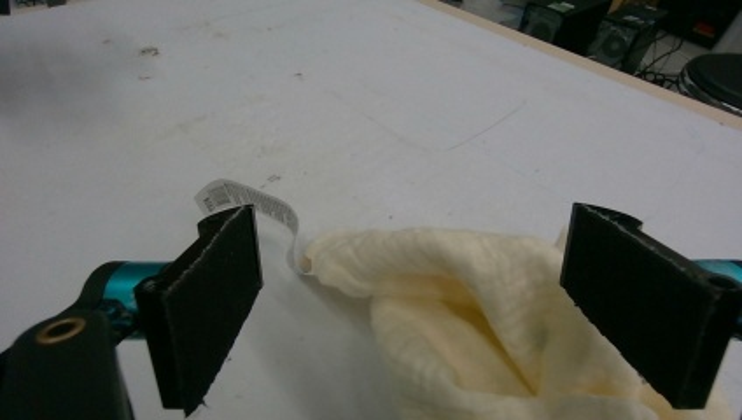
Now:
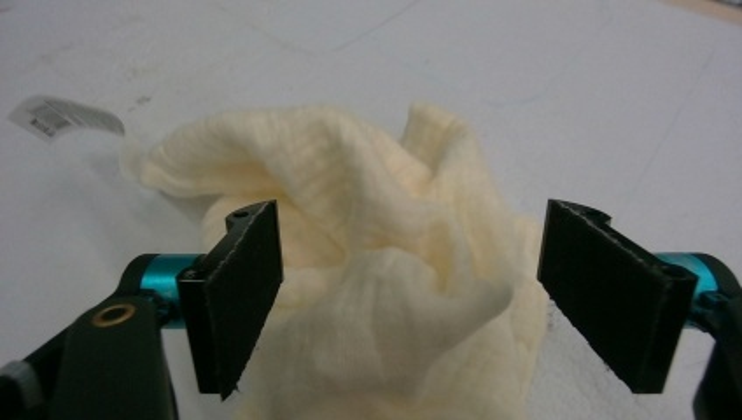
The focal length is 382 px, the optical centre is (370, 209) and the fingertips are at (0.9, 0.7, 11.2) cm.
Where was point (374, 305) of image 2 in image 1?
out of view
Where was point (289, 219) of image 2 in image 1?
[458, 331]
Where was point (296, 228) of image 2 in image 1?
[466, 341]
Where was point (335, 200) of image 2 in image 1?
[530, 328]
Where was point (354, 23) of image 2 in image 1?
[461, 125]
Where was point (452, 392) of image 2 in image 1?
out of view
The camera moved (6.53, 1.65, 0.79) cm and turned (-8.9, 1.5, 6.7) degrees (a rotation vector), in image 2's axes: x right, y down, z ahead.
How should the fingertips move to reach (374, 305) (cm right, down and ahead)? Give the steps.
In image 1: out of view, so can't triangulate
Estimated depth ≈ 9.5 cm
Right of the camera = (x − centre x) × depth ÷ focal length = (374 − 370) × 9.5 ÷ 382 = 0.1 cm
Down from the camera = (y − centre y) × depth ÷ focal length = (305 − 209) × 9.5 ÷ 382 = 2.4 cm
Offset = (right, down, depth) − fingertips = (0.1, 2.4, 9.5) − (0.9, 0.7, 11.2) = (-0.8, 1.7, -1.7) cm
Would closing now pinch that exact spot? maybe
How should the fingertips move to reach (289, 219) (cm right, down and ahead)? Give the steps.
In image 1: (458, 331)
Lens distortion: small
Corrected for the turn = (458, 331) rotated by (8.9, -1.5, -6.7) degrees = (454, 258)
Disparity in x = 454 − 289 = 165 px
Pixels from centre = 454 − 370 = 84 px
Depth = (focal length × move right − pixels from centre × move ahead) ÷ disparity = (382 × 6.53 − 84 × 0.79) ÷ 165 = (2494.46 − 66.36) ÷ 165 = 2428.1 ÷ 165 = 14.7 cm
Right of the camera = (x − centre x) × depth ÷ focal length = (289 − 370) × 14.7 ÷ 382 = -3.1 cm
Down from the camera = (y − centre y) × depth ÷ focal length = (219 − 209) × 14.7 ÷ 382 = 0.4 cm
Offset = (right, down, depth) − fingertips = (-3.1, 0.4, 14.7) − (0.9, 0.7, 11.2) = (-4.0, -0.3, 3.5) cm
Would closing now pinch that exact spot? no
